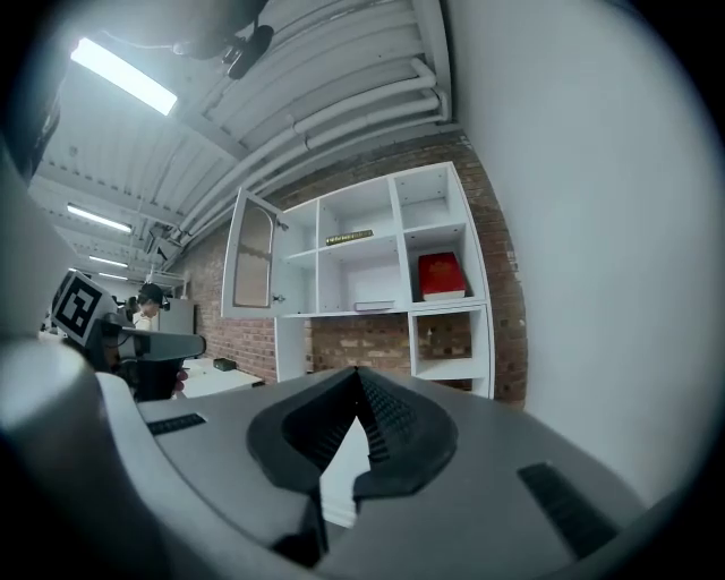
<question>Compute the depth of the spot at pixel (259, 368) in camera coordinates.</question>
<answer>130 centimeters, roughly.</answer>
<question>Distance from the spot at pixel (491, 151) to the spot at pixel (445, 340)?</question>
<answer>Estimated: 113 centimeters.</answer>
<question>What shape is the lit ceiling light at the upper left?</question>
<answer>It is a long, narrow rectangle.</answer>
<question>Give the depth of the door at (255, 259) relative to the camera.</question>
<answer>It's 79 centimeters away.</answer>
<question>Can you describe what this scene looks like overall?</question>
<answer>A wide, round-edged view shows an indoor workspace with brick walls, exposed ceiling pipes and long ceiling lights. A white shelving cabinet with an open door stands against the wall and holds a few items. A gripper with dark jaws fills the front, and a person in a dark cap is in the background on the left.</answer>
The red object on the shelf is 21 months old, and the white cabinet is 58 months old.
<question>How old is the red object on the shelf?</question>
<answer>The red object on the shelf is 21 months old.</answer>
